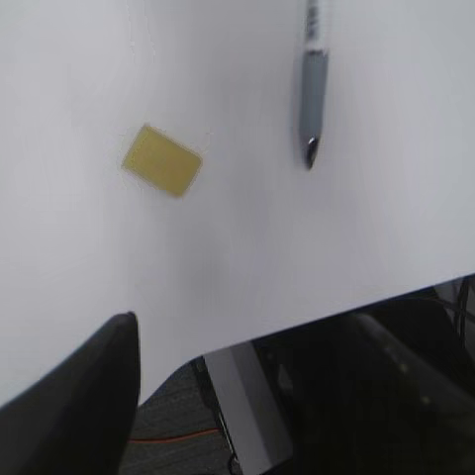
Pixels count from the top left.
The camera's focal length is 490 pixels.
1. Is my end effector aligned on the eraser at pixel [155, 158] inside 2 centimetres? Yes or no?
No.
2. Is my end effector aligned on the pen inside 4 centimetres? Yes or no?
No.
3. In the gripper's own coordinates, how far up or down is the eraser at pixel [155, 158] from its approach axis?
Up by 2.2 centimetres.
